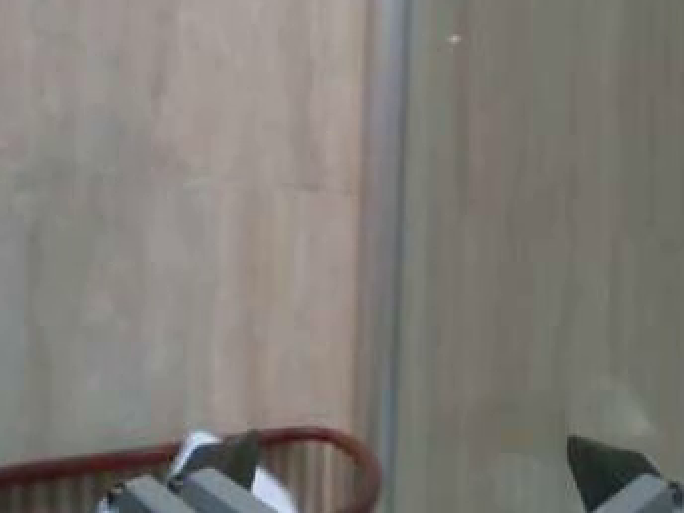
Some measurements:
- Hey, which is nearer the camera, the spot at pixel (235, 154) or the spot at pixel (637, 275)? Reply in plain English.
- The spot at pixel (637, 275), by the look of it.
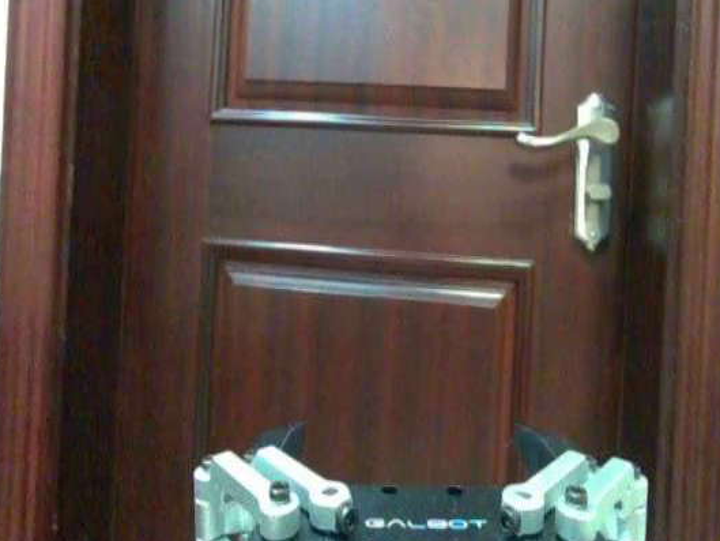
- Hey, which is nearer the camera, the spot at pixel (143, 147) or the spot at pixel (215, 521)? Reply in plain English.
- The spot at pixel (215, 521), by the look of it.
